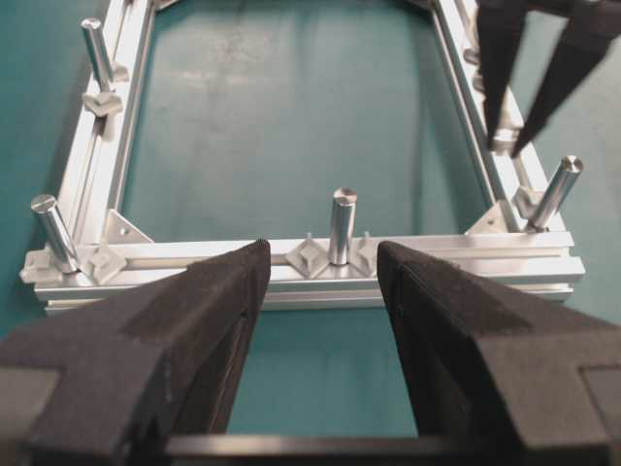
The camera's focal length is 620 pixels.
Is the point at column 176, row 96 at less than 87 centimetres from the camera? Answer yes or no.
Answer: yes
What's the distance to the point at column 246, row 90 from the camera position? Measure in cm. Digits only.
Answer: 48.6
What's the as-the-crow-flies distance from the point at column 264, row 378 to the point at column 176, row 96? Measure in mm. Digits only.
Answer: 247
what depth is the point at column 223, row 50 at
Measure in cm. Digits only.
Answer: 51.8
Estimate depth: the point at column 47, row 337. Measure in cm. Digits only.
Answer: 7.9
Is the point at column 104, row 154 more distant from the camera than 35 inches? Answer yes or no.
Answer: no
